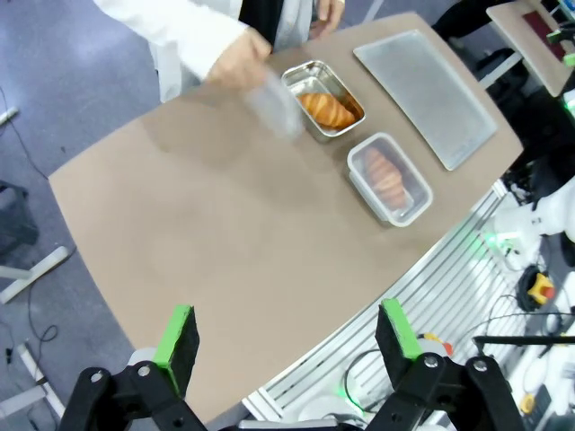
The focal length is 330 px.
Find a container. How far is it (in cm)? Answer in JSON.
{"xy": [418, 190], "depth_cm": 67.4}
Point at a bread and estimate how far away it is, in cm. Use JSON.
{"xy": [326, 109], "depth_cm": 66.8}
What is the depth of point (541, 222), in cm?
72.2
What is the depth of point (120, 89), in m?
1.560
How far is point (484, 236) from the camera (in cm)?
89.0
